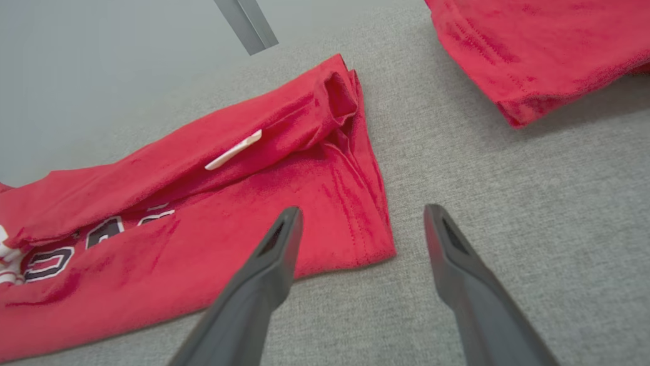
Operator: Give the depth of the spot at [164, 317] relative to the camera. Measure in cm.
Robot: ~16.7 cm
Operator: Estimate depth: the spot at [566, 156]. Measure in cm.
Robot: ~13.1 cm
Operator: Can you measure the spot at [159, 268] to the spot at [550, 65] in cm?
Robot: ~22.9 cm
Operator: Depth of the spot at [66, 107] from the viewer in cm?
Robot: ~81.9 cm
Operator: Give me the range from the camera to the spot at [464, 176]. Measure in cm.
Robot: ~14.6 cm
